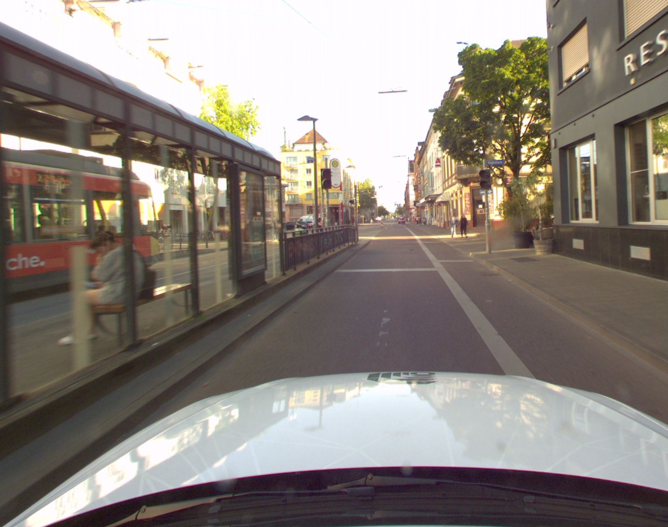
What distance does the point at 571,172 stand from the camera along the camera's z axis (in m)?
11.8

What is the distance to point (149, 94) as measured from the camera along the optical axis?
16.6 ft

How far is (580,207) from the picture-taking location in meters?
11.1

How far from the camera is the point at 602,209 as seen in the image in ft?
30.6

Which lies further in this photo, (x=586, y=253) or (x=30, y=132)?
(x=586, y=253)

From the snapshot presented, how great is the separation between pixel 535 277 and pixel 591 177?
398cm

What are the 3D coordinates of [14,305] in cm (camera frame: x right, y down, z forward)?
(-218, 26, 334)

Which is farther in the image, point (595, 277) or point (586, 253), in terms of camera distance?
point (586, 253)

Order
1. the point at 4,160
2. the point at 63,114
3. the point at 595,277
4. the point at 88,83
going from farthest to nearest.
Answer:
the point at 595,277
the point at 63,114
the point at 88,83
the point at 4,160

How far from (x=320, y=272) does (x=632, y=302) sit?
7.06 metres

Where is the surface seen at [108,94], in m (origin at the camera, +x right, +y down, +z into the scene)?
(-2.05, -1.57, 4.08)

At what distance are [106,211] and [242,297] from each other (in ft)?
24.3

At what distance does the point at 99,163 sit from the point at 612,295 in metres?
13.0

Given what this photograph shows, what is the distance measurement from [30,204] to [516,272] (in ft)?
36.2

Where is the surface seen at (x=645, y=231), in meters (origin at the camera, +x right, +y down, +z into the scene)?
(6.38, -0.61, 7.57)

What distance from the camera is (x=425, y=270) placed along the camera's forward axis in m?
11.2

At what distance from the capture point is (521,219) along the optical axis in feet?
54.1

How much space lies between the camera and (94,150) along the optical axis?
19.5ft

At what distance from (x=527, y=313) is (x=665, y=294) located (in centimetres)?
235

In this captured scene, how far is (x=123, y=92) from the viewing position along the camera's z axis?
14.2ft

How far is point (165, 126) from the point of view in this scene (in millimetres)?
5046

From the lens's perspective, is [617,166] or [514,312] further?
[617,166]

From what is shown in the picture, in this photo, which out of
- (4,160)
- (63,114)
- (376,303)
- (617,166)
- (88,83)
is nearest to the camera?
(4,160)
